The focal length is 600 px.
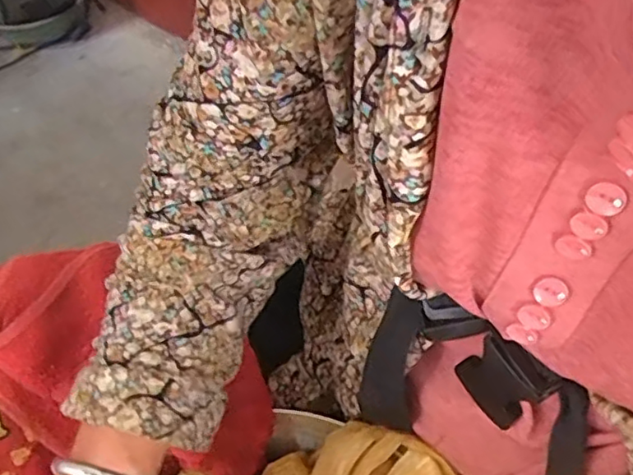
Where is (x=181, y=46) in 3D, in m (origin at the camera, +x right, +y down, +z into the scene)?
(-0.304, -0.430, 1.315)

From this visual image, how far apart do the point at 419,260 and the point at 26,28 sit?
4.369 feet

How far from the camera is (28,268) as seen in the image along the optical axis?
0.42m

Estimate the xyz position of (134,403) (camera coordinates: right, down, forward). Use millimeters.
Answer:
(-93, 84, 299)

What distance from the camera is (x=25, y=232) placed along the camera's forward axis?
100.8 centimetres

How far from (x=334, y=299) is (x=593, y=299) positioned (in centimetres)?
21.4

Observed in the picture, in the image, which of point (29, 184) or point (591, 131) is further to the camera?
point (29, 184)

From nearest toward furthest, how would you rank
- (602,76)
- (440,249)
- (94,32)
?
(602,76), (440,249), (94,32)

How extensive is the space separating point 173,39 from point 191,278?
1.12 metres

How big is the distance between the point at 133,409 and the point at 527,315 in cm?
19.3

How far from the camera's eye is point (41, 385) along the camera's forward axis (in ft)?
1.24

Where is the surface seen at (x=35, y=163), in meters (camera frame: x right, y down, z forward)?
(-0.546, -0.145, 1.123)

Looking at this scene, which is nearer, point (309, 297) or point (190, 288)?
point (190, 288)

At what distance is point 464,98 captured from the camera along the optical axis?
0.21 m

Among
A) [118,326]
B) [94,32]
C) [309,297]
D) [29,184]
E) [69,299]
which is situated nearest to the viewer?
[118,326]

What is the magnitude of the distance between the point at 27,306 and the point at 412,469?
268 millimetres

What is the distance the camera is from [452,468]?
1.220 feet

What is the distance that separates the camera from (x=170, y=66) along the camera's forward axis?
4.241ft

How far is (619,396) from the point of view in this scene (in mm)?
248

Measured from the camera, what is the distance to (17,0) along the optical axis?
1.33m

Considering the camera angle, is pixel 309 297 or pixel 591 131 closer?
pixel 591 131

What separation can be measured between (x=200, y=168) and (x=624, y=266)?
0.21 m

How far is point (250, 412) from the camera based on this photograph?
0.42m
